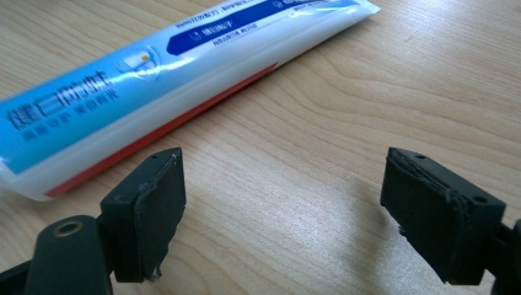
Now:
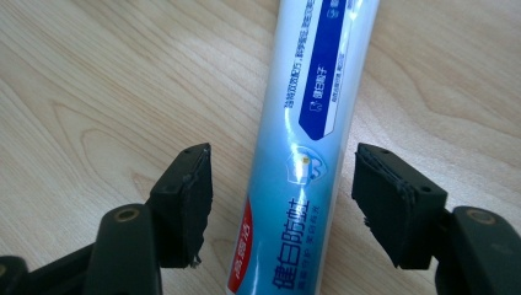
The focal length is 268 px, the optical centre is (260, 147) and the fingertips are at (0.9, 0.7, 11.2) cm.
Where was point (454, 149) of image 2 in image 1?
[371, 104]
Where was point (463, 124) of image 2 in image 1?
[374, 84]
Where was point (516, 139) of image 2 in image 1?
[421, 92]
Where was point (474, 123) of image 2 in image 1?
[383, 83]
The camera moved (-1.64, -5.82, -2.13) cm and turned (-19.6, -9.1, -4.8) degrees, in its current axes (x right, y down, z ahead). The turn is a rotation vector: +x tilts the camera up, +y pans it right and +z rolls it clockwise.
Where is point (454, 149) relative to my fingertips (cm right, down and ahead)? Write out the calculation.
Same point in image 1: (371, 104)
Lens distortion: small
With the camera's turn undone = (371, 104) rotated by (19.6, 9.1, 4.8) degrees = (452, 5)
Disparity in y = 5 - 149 = -144 px
Pixels from centre = 5 - 147 = -142 px
Depth = (focal length * move down - pixels from centre * move ahead) / disparity = (268 * (-5.82) - (-142) * (-2.13)) / (-144) = (-1559.76 - 302.46) / (-144) = -1862.22 / (-144) = 12.9 cm
Right of the camera = (x - centre x) * depth / focal length = (454 - 260) * 12.9 / 268 = 9.3 cm
Down from the camera = (y - centre y) * depth / focal length = (149 - 147) * 12.9 / 268 = 0.1 cm
Offset = (right, down, depth) - fingertips = (9.3, 0.1, 12.9) - (0.9, 0.7, 11.2) = (8.4, -0.6, 1.7) cm
Between the fingers? no
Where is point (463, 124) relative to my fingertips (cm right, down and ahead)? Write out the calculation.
Same point in image 1: (374, 84)
Lens distortion: small
With the camera's turn undone = (374, 84) rotated by (19.6, 9.1, 4.8) degrees = (464, -23)
Disparity in y = -23 - 124 = -147 px
Pixels from centre = -23 - 147 = -170 px
Depth = (focal length * move down - pixels from centre * move ahead) / disparity = (268 * (-5.82) - (-170) * (-2.13)) / (-147) = (-1559.76 - 362.1) / (-147) = -1921.86 / (-147) = 13.1 cm
Right of the camera ≈ 10.1 cm
Down from the camera ≈ -1.1 cm
Offset = (right, down, depth) - fingertips = (10.1, -1.1, 13.1) - (0.9, 0.7, 11.2) = (9.2, -1.8, 1.9) cm
Between the fingers? no
